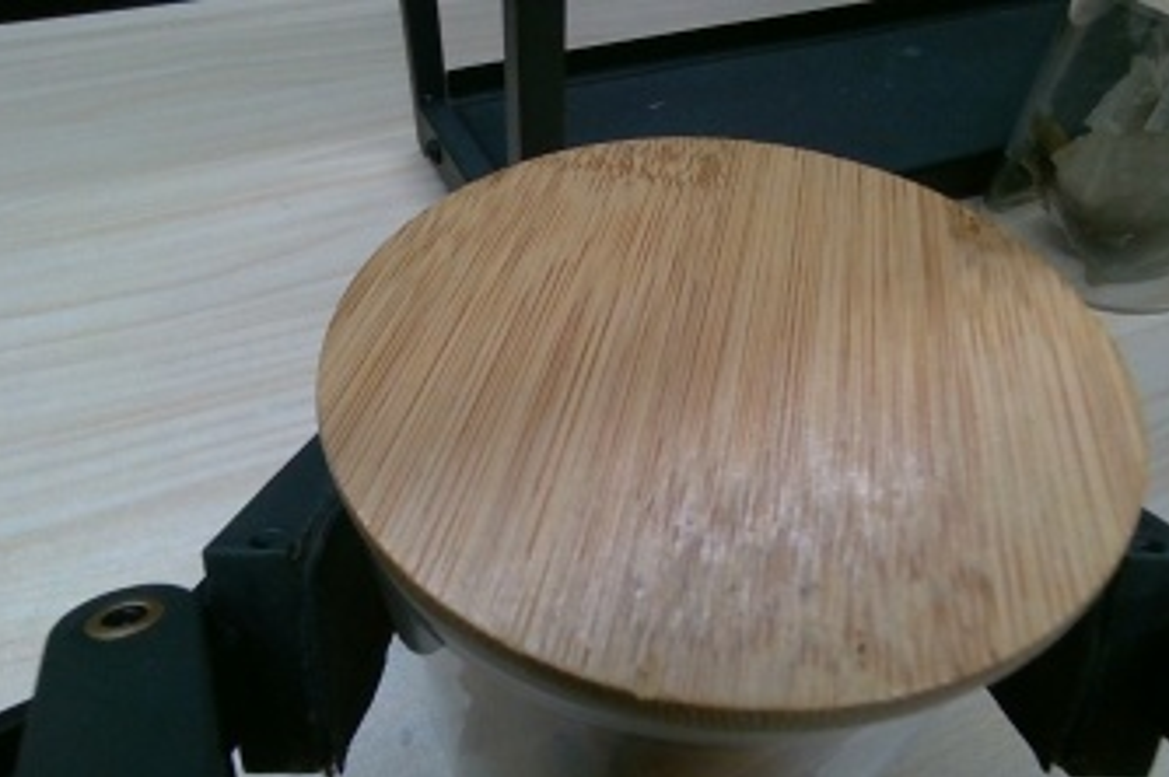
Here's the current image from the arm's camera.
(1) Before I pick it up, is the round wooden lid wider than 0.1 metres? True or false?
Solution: false
